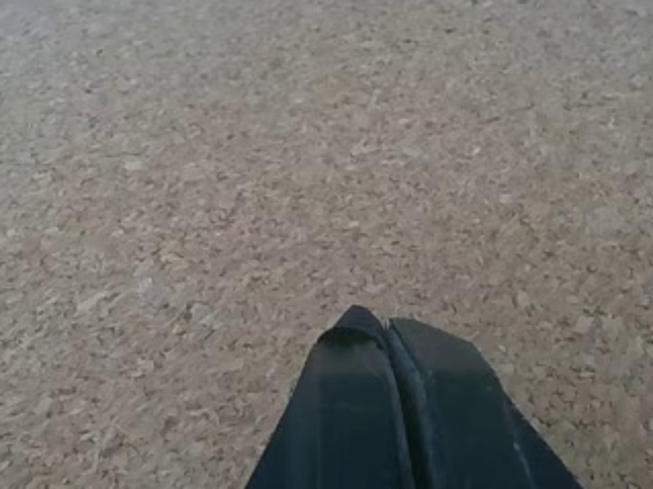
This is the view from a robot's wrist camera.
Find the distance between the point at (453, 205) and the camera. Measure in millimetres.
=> It's roughly 137 millimetres from the lens.
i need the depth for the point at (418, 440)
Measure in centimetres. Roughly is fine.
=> The point at (418, 440) sits about 7 centimetres away.
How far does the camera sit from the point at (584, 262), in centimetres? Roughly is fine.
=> Close to 12 centimetres.
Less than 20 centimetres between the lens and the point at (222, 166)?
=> Yes.
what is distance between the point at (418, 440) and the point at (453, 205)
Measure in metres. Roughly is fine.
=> Straight line: 0.07 metres.
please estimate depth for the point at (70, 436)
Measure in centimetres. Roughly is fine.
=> I'd estimate 11 centimetres.
